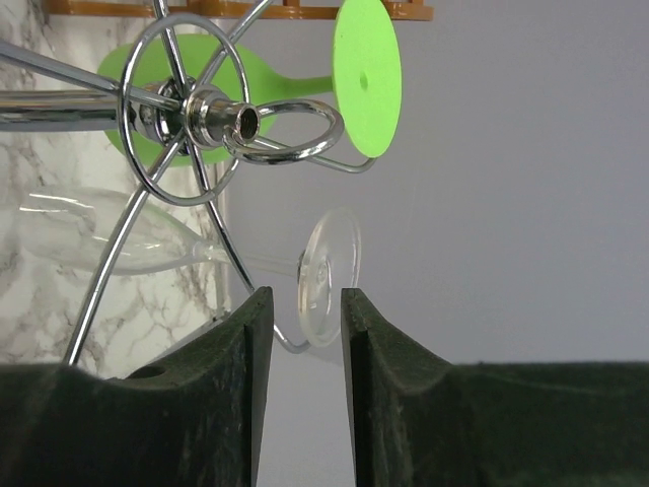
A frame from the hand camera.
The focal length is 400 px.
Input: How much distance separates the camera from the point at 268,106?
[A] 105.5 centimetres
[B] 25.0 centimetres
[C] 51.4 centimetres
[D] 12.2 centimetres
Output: [D]
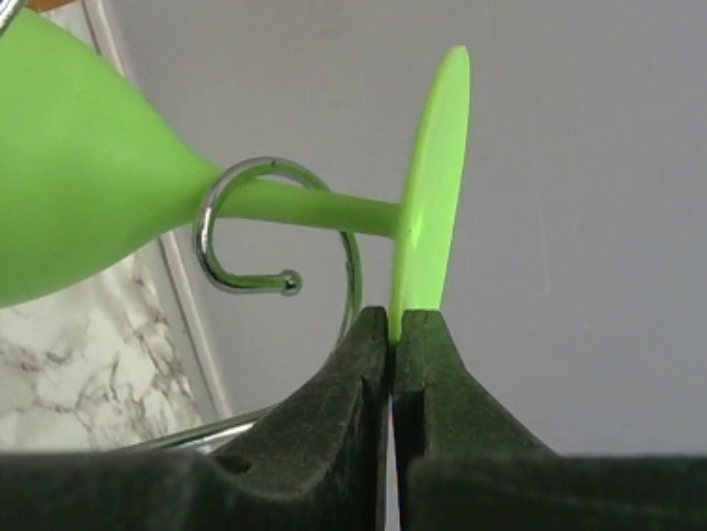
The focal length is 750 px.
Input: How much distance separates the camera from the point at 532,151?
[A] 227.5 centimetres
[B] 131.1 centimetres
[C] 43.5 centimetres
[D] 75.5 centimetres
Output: [C]
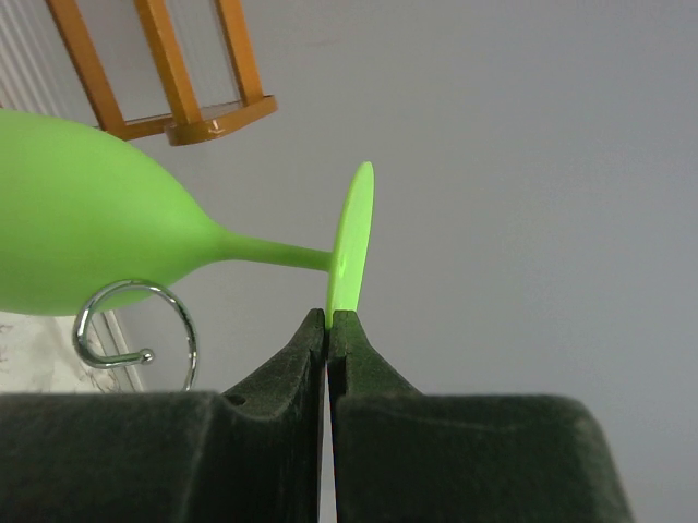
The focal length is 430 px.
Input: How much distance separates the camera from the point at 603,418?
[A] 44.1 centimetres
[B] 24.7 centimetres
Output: [A]
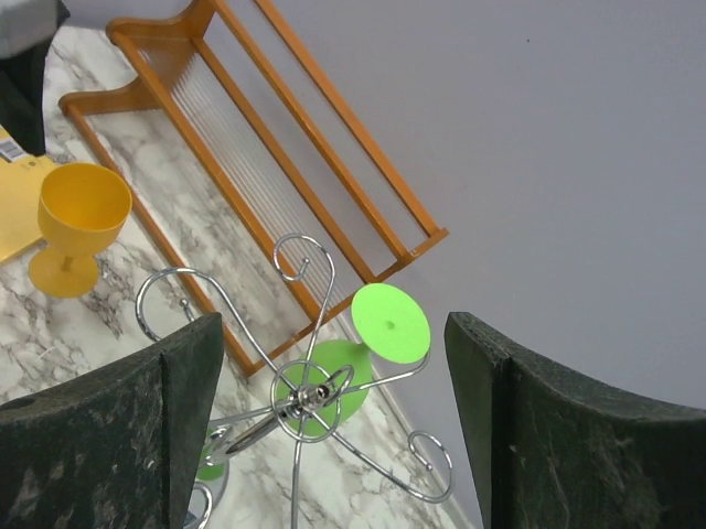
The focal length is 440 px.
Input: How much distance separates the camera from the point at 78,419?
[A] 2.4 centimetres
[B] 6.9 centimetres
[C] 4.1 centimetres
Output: [B]
